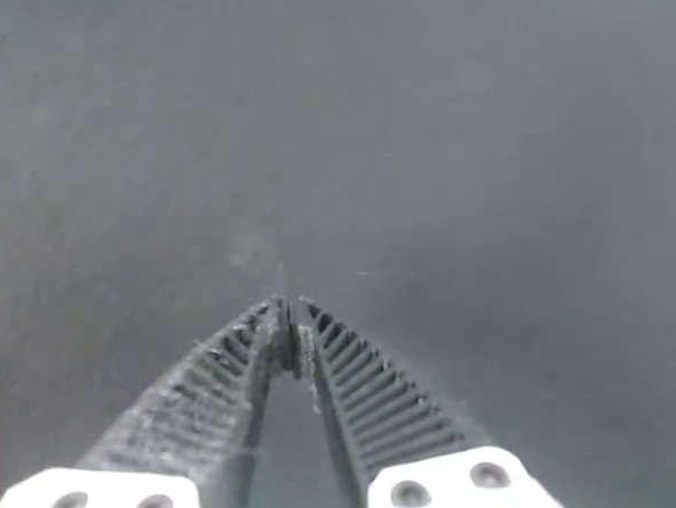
<question>Let me know the depth of the spot at pixel (256, 223). Give it in cm. Digits only.</question>
<answer>19.7</answer>
<question>Using depth, how far is the spot at pixel (115, 327) from the spot at pixel (453, 194)? Give it in cm. Digits only.</question>
<answer>13.8</answer>
<question>Between the spot at pixel (673, 46) and the spot at pixel (627, 159), what's the distance? Give it in cm. Digits only.</question>
<answer>5.9</answer>
<question>Estimate the camera's range to the spot at pixel (453, 194). Give it in cm. Digits only.</question>
<answer>20.8</answer>
